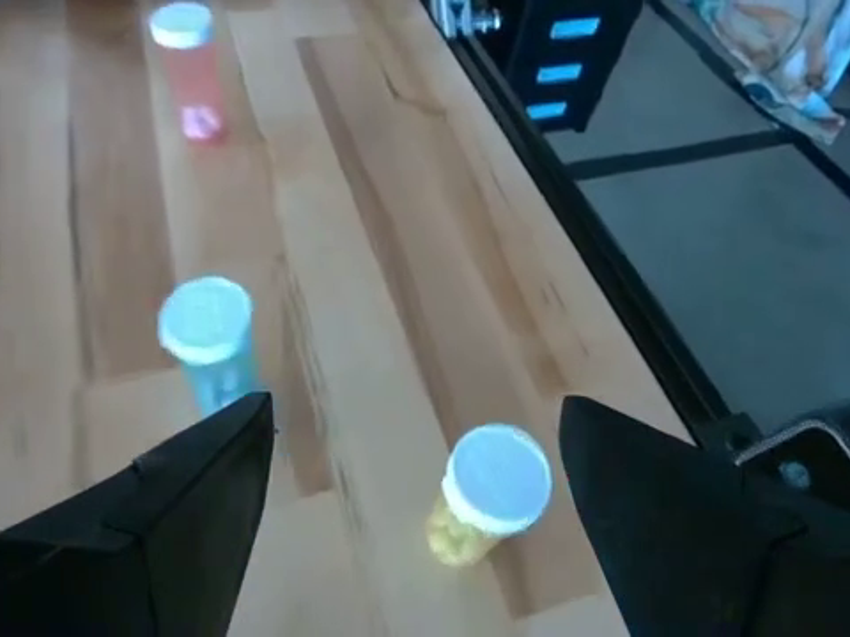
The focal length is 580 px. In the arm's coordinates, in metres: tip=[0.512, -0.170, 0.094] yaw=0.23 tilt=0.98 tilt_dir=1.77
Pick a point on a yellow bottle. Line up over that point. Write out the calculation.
Yellow bottle: pixel (489, 494)
Where the gripper would land: (393, 559)
Offset right in the picture ≈ 0.020 m
Offset up in the picture ≈ 0.002 m
Picture right, in the arm's axes = (cos(yaw), sin(yaw)) = (cos(0.23), sin(0.23)) = (0.974, 0.228)
Picture up, in the arm's axes = (-sin(yaw), cos(yaw)) = (-0.228, 0.974)
Move = offset right × picture right + offset up × picture up = 0.020 × (0.974, 0.228) + 0.002 × (-0.228, 0.974) = (0.019, 0.007) m
Goal = tip + move = (0.512, -0.170) + (0.019, 0.007) = (0.531, -0.163) m
Distance to move = √(0.019² + 0.007²) = 0.02025 m
Lined up to begin with (within 0.02 m)? 0.02025 ≥ 0.02, so no
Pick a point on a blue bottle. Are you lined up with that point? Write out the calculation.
Blue bottle: pixel (208, 337)
Where the gripper would land: (393, 559)
Offset right in the picture ≈ -0.058 m
Offset up in the picture ≈ 0.046 m
Picture right, in the arm's axes = (cos(yaw), sin(yaw)) = (cos(0.23), sin(0.23)) = (0.974, 0.228)
Picture up, in the arm's axes = (-sin(yaw), cos(yaw)) = (-0.228, 0.974)
Move = offset right × picture right + offset up × picture up = -0.058 × (0.974, 0.228) + 0.046 × (-0.228, 0.974) = (-0.067, 0.032) m
Goal = tip + move = (0.512, -0.170) + (-0.067, 0.032) = (0.445, -0.138) m
Distance to move = √((-0.067)² + 0.032²) = 0.074 m
Lined up (within 0.02 m)? 0.074 ≥ 0.02, so no
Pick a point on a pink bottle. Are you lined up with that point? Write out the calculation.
Pink bottle: pixel (188, 71)
Where the gripper would land: (393, 559)
Offset right in the picture ≈ -0.096 m
Offset up in the picture ≈ 0.203 m
Picture right, in the arm's axes = (cos(yaw), sin(yaw)) = (cos(0.23), sin(0.23)) = (0.974, 0.228)
Picture up, in the arm's axes = (-sin(yaw), cos(yaw)) = (-0.228, 0.974)
Move = offset right × picture right + offset up × picture up = -0.096 × (0.974, 0.228) + 0.203 × (-0.228, 0.974) = (-0.140, 0.176) m
Goal = tip + move = (0.512, -0.170) + (-0.140, 0.176) = (0.372, 0.006) m
Distance to move = √((-0.140)² + 0.176²) = 0.225 m
Lined up (within 0.02 m)? 0.225 ≥ 0.02, so no
